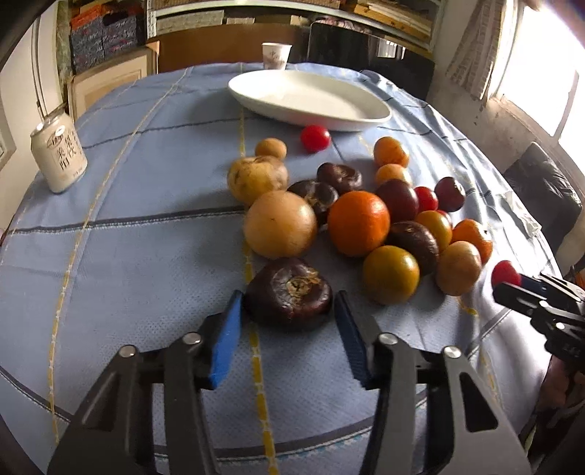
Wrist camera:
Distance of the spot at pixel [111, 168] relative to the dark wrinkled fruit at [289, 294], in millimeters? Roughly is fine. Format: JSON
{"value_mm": 247}
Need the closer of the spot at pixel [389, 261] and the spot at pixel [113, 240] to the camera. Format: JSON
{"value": "spot at pixel [389, 261]"}
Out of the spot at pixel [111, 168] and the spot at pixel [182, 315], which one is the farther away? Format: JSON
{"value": "spot at pixel [111, 168]"}
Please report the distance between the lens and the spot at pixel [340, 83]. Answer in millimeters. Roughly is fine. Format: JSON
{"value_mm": 359}
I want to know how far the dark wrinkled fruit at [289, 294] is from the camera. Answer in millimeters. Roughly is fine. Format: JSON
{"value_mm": 114}
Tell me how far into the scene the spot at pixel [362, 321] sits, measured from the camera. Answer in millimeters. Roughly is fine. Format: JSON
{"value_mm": 90}
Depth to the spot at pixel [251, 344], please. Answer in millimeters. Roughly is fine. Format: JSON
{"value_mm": 112}
